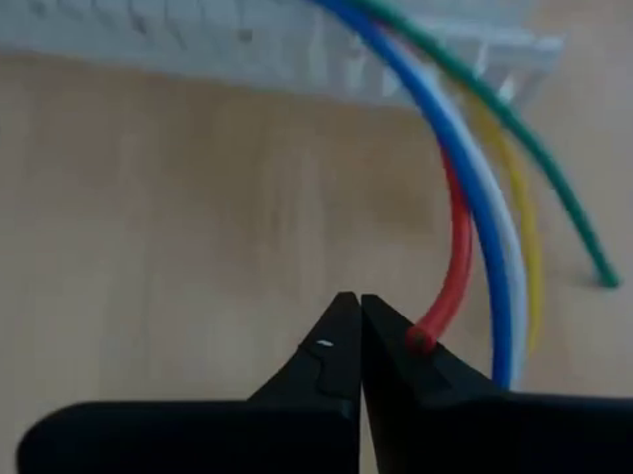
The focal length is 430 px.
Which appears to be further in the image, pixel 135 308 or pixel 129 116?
pixel 129 116

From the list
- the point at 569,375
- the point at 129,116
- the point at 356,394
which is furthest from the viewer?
the point at 129,116

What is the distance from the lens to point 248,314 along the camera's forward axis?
16.1cm

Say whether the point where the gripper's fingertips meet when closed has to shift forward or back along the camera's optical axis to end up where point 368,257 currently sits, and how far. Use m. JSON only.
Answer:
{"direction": "forward", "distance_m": 0.057}

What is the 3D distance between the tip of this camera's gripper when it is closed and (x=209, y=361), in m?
0.073

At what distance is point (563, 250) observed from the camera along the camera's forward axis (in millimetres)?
165

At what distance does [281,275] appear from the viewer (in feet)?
0.540

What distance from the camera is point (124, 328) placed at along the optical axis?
0.526ft

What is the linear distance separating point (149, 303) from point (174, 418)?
138mm

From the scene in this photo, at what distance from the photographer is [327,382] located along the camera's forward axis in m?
0.062

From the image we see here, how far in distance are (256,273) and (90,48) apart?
0.423 feet

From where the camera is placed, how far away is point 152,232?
17.0cm

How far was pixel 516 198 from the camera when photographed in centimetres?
17.0

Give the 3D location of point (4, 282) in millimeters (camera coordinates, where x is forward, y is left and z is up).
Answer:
(166, 123, -18)

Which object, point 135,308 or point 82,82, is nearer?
point 135,308

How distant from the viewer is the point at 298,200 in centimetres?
17.3

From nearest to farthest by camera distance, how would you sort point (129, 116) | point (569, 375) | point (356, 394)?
point (356, 394), point (569, 375), point (129, 116)

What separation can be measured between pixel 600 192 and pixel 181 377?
177 millimetres

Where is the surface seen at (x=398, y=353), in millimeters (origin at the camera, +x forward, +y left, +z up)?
(72, -14, -19)

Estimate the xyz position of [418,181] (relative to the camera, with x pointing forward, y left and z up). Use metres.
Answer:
(0.174, -0.041, 0.023)

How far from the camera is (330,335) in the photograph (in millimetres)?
79

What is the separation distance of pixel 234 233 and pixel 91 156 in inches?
2.84

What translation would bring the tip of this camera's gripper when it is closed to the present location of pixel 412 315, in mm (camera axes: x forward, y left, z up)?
(50, -26, -10)

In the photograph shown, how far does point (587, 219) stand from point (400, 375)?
135 mm

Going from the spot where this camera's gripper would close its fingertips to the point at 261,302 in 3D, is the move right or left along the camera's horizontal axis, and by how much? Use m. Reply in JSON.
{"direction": "left", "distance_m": 0.030}

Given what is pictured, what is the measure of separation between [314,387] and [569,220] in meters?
0.149

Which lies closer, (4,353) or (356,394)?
(356,394)
